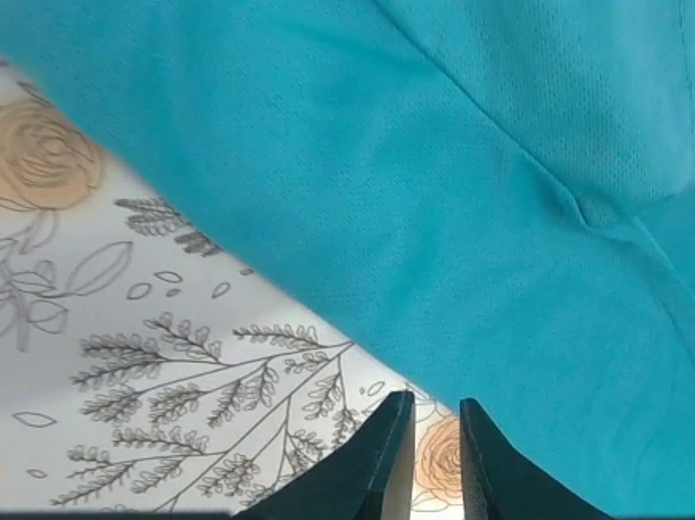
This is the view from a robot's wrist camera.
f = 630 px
> Toward the flowered table cover at <126, 371> in the image: is the teal cloth at <625, 196> moved up or down?
Down
> Taking the flowered table cover at <126, 371> as the fixed target, in which direction, right or left, must the teal cloth at <625, 196> travel within the frame?
Left
